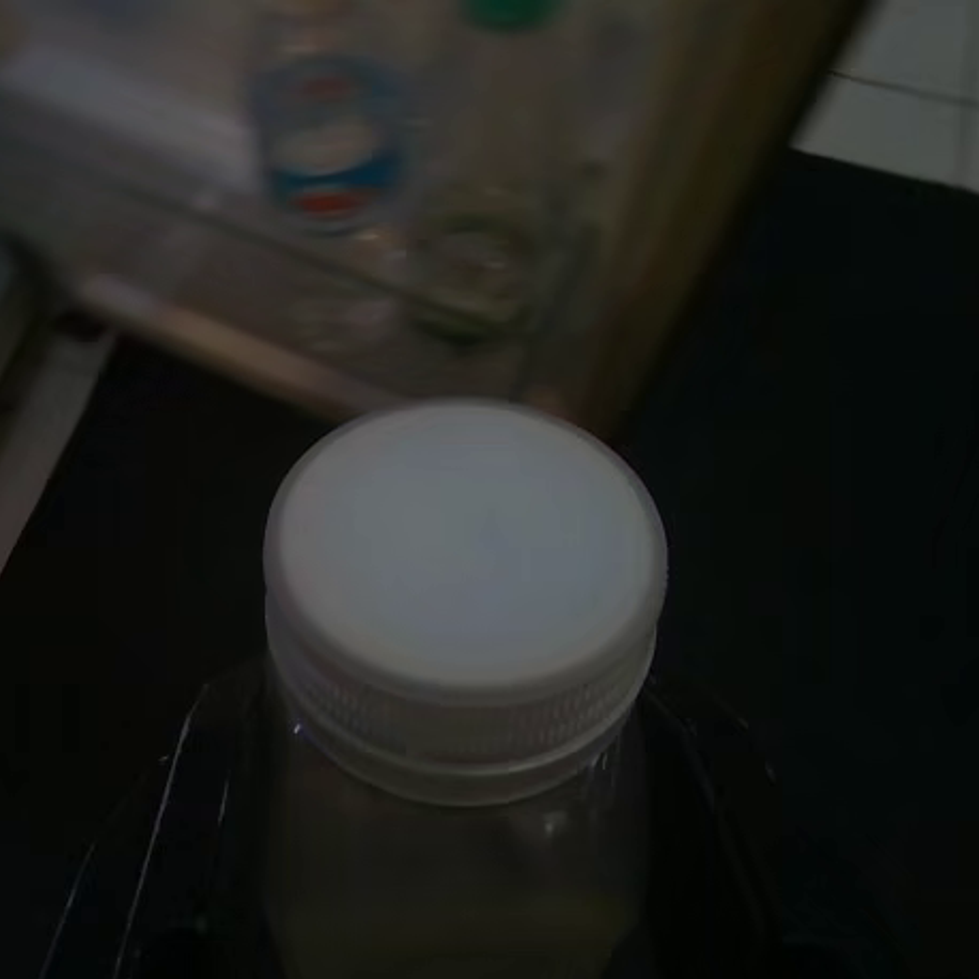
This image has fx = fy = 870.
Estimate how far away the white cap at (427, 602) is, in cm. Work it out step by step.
True size ≈ 3.2 cm
Opposite edges: (268, 602), (659, 602)
Size in the image = 659 - 268 = 391 px
Distance from the camera = focal length · true size / size in the image = 870 · 3.2 / 391 = 7.1 cm
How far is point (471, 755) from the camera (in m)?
0.068
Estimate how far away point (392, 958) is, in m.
0.080
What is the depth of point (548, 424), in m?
0.087
